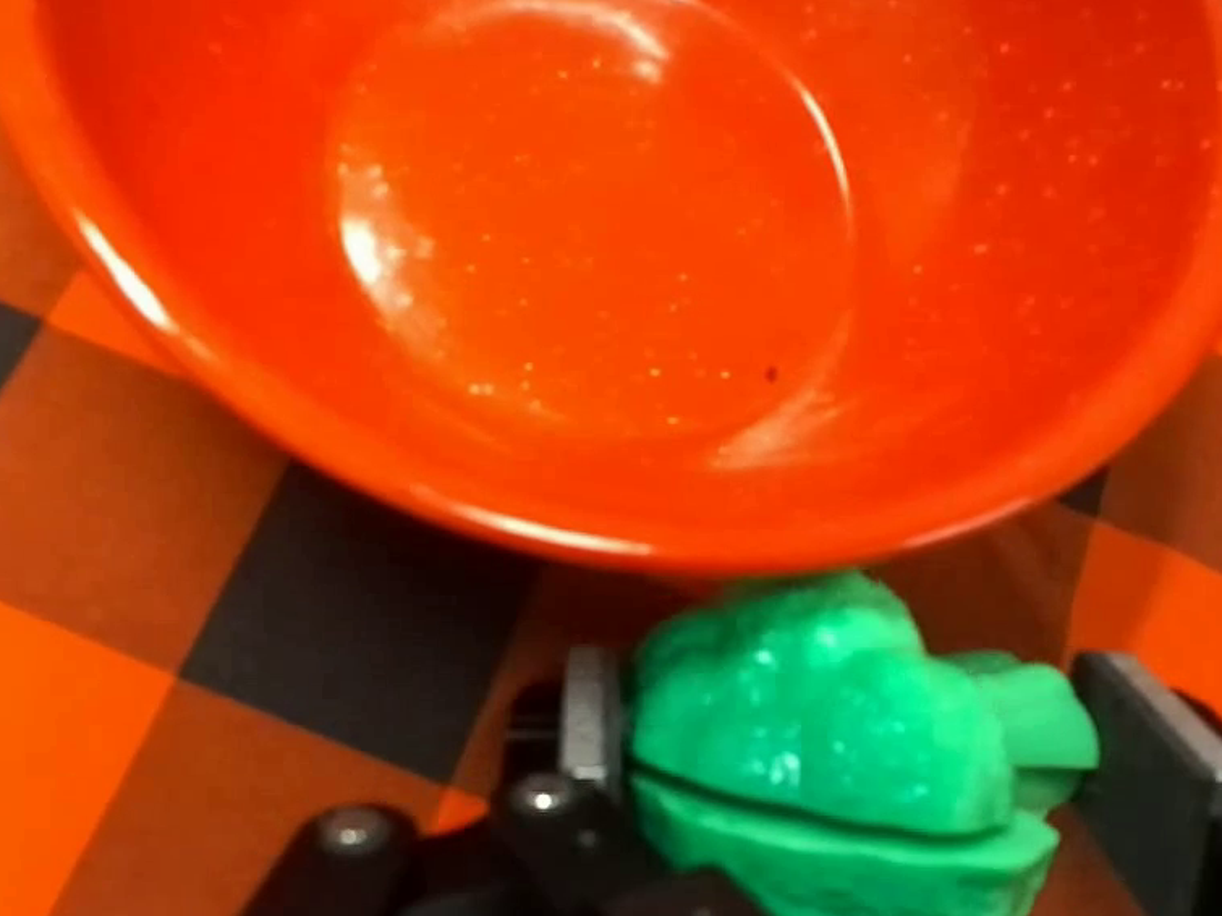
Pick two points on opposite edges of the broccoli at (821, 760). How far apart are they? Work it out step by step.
Actual span ≈ 5.4 cm
Opposite edges: (633, 667), (1047, 872)
Span in pixels = sqrt((1047 - 633)^2 + (872 - 667)^2) = 462 px
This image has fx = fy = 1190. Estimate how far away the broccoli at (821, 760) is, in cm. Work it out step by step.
Distance = focal length * actual span / span in pixels = 1190 * 5.4 / 462 = 13.9 cm
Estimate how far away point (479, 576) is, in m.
0.177
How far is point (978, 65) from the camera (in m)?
0.192
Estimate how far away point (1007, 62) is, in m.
0.189
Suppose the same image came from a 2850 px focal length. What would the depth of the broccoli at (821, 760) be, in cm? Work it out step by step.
Distance = focal length * actual span / span in pixels = 2850 * 5.4 / 462 = 33.3 cm
